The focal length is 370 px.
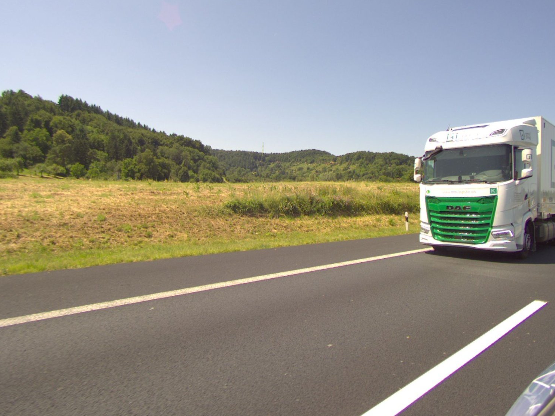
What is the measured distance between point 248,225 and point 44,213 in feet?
26.0

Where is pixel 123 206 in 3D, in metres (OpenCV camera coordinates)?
(-6.19, -0.06, 14.31)

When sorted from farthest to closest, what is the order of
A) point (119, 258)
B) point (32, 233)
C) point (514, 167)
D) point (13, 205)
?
point (13, 205) → point (32, 233) → point (514, 167) → point (119, 258)

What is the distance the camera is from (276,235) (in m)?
16.1

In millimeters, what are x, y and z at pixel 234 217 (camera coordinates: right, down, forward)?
(-1964, 422, 16614)

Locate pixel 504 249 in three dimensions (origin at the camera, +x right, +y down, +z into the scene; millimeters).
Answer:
(5770, 1010, 9915)

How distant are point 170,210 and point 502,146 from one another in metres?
11.6

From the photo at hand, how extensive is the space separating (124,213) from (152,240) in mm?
2204

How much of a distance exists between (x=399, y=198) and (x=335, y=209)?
791cm

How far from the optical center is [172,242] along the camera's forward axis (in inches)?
501

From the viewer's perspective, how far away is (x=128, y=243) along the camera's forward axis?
11.9 meters

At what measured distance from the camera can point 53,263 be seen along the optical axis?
8.13 m

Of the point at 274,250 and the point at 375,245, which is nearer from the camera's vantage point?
the point at 274,250

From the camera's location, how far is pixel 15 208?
475 inches

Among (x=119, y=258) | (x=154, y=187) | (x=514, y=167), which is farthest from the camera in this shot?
(x=154, y=187)

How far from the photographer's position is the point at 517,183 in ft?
32.4

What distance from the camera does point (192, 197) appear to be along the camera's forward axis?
18.8m

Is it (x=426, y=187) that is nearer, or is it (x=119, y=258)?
(x=119, y=258)

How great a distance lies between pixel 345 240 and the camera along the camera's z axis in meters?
14.8

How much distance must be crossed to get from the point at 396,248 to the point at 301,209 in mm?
8168

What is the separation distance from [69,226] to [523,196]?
13.4m

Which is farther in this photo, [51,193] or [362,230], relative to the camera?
[362,230]

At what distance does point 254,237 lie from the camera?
49.6ft
